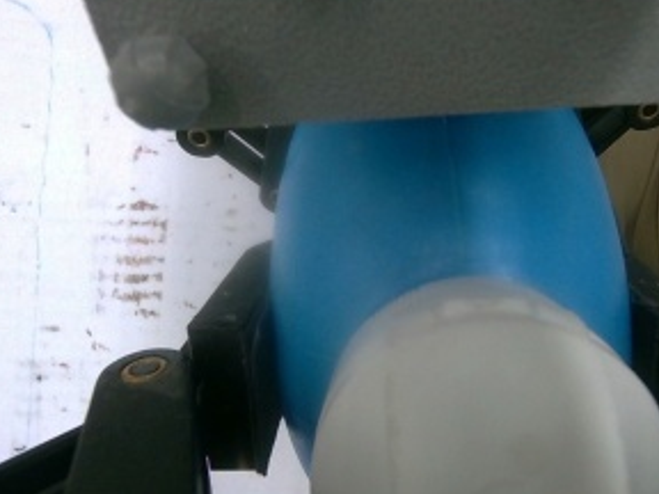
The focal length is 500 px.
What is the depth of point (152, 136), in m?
0.31
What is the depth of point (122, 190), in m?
0.31
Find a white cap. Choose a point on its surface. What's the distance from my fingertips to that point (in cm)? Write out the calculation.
Where the fingertips would meet: pixel (427, 273), depth ≈ 11.4 cm
White cap: pixel (490, 417), depth ≈ 5.0 cm
Ahead = object depth - fingertip depth = 5.0 - 11.4 = -6.4 cm
Right of the fingertips ≈ 0.1 cm
Down from the fingertips ≈ 1.0 cm
Total distance = √(ahead² + right² + down²) = √((-6.4)² + 0.1² + 1.0²) = 6.5 cm
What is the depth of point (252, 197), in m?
0.31
